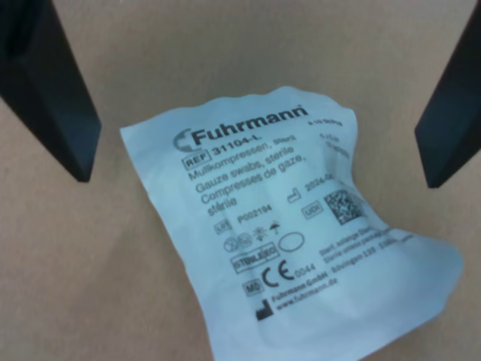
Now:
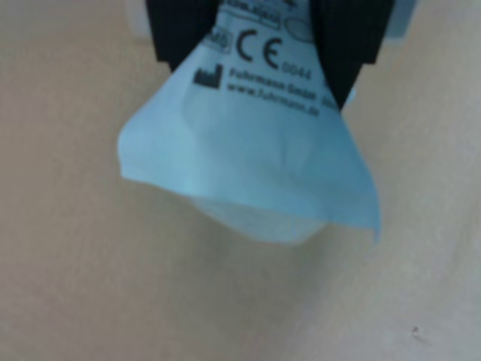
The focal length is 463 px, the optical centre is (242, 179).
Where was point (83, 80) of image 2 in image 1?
[90, 232]
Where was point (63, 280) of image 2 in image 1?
out of view
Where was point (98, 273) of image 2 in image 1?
out of view
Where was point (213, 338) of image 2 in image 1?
out of view
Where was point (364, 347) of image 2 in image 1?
out of view
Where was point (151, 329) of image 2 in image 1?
out of view
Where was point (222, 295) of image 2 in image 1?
out of view
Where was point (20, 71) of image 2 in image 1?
[3, 230]
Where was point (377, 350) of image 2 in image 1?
out of view
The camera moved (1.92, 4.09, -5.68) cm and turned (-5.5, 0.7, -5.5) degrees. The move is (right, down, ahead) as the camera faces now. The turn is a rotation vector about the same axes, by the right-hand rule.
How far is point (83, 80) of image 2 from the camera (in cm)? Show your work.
Same point in image 1: (90, 232)
Lens distortion: small
With the camera's turn undone = (90, 232) rotated by (5.5, -0.7, 5.5) degrees = (82, 172)
Disparity in y = 172 - 80 = 92 px
Pixels from centre = 172 - 179 = -7 px
Depth = (focal length × move down - pixels from centre × move ahead) / disparity = (463 × 4.09 - (-7) × (-5.68)) / 92 = (1893.67 - 39.76) / 92 = 1853.91 / 92 = 20.2 cm
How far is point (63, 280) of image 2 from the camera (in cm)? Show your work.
Same point in image 1: out of view, so can't triangulate
Depth ≈ 17.7 cm
